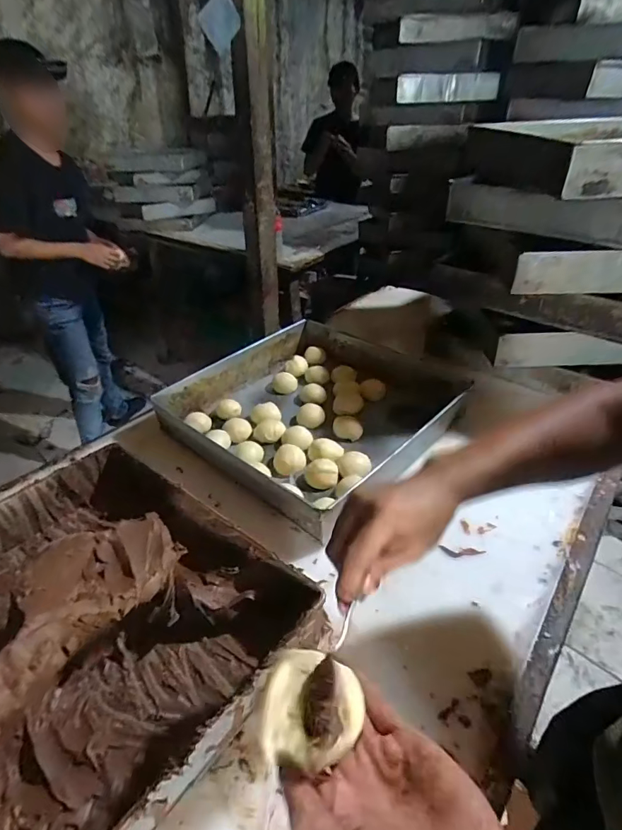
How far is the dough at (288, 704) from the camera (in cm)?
25.0
